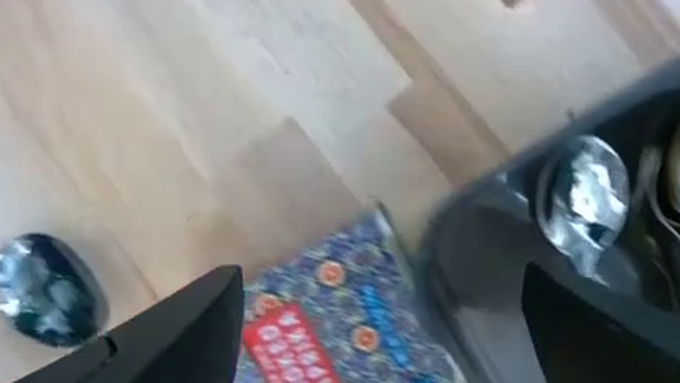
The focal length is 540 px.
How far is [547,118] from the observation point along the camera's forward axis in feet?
0.654

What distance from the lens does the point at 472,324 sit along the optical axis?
0.203 meters

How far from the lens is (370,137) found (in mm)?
208

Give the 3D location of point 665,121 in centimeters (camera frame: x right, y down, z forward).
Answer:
(11.2, -2.4, 18.3)

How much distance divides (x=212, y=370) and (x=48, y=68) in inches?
7.50

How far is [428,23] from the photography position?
0.205m

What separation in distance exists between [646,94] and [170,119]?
0.181 meters

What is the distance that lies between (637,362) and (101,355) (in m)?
0.071

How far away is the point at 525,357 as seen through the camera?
0.201 metres

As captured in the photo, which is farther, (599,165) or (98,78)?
(98,78)

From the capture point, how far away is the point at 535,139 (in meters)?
0.200

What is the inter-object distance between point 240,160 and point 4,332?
0.422ft

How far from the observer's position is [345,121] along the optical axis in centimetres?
21.0

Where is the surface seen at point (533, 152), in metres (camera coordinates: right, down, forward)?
(0.072, -0.014, 0.199)

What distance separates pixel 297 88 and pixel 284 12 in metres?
0.030

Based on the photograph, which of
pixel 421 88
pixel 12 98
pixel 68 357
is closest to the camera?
pixel 68 357

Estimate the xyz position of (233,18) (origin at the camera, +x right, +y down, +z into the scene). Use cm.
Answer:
(-4.2, -6.8, 21.5)

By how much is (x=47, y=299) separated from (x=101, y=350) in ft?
0.559

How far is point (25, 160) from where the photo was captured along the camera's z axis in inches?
8.97

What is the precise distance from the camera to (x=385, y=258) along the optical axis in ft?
0.621

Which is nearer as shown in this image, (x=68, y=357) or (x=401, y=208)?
(x=68, y=357)

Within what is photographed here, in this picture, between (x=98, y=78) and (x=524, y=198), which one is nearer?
(x=524, y=198)

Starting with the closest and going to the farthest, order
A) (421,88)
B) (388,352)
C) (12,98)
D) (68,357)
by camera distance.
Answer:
(68,357)
(388,352)
(421,88)
(12,98)
